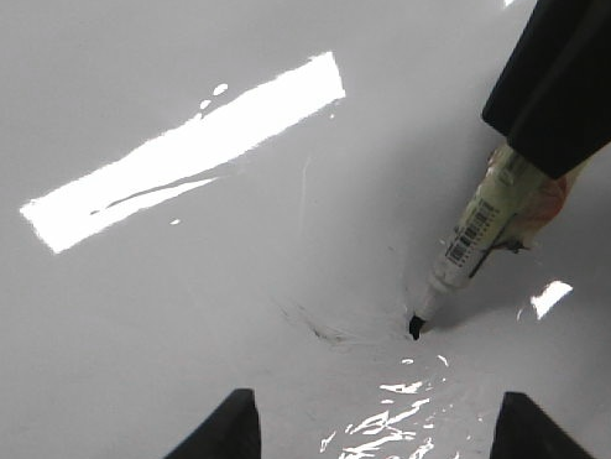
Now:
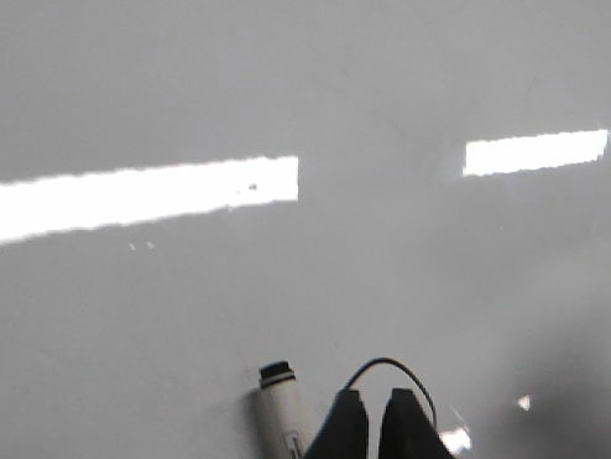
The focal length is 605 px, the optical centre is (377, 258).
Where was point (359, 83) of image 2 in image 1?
out of view
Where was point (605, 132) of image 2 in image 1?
out of view
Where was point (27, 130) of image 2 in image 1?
out of view
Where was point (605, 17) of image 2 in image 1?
out of view
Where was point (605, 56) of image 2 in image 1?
out of view
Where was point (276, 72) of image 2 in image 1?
out of view
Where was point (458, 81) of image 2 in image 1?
out of view
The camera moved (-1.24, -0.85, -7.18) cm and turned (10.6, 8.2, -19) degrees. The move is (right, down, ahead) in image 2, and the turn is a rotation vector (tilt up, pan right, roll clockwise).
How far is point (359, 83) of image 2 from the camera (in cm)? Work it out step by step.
Match in image 1: out of view, so can't triangulate
Depth by eye ≈ 36.6 cm
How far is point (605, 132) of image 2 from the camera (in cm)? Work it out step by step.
Match in image 1: out of view, so can't triangulate
Depth by eye ≈ 48.2 cm
